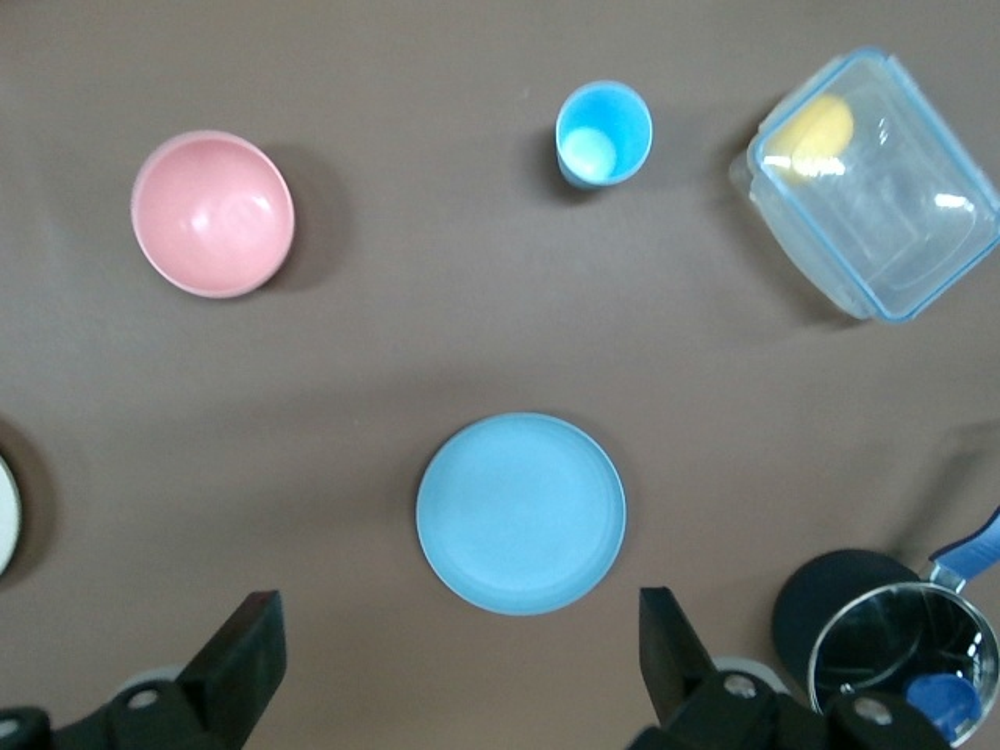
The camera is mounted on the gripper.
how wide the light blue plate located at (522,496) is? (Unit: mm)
201 millimeters

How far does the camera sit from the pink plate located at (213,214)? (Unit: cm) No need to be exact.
55 centimeters

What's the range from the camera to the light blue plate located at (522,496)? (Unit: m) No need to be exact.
0.59 meters

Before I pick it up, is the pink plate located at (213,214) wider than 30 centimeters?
No

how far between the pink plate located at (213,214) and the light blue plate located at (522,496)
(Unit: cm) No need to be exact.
39 centimeters

